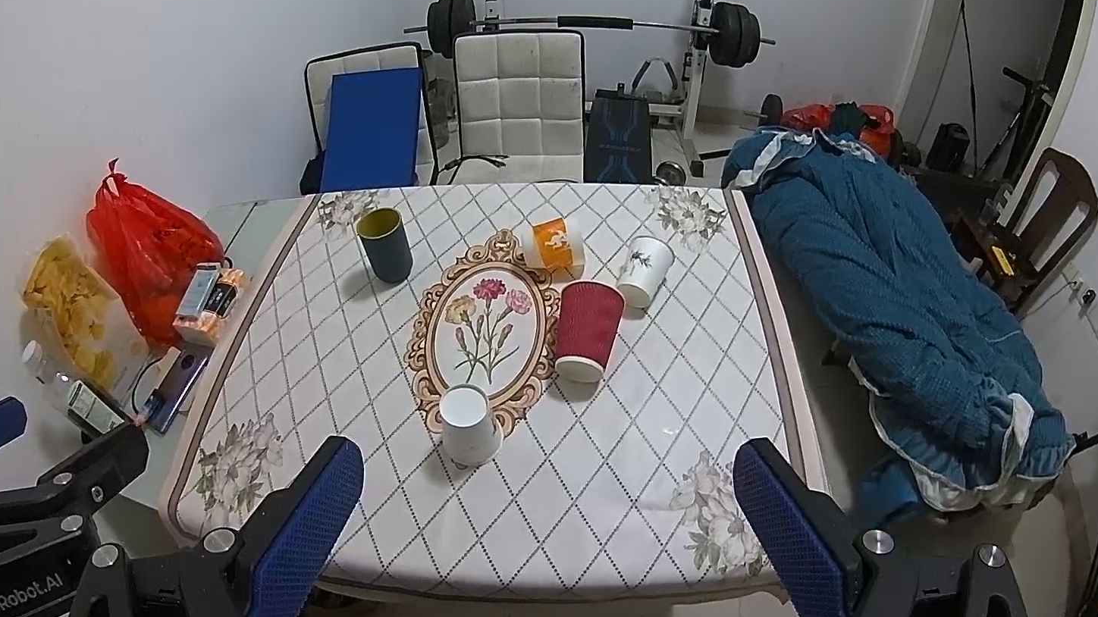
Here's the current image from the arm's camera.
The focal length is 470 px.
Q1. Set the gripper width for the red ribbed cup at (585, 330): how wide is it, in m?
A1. My estimate is 0.077 meters.

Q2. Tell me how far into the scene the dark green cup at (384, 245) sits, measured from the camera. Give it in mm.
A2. Maybe 669 millimeters.

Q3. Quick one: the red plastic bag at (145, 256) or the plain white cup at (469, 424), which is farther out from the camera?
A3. The red plastic bag, by depth.

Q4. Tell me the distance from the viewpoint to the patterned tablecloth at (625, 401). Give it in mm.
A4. The depth is 594 millimeters.

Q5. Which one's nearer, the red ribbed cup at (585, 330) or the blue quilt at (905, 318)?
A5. the red ribbed cup

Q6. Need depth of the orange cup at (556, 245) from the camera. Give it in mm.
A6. Approximately 693 millimeters.

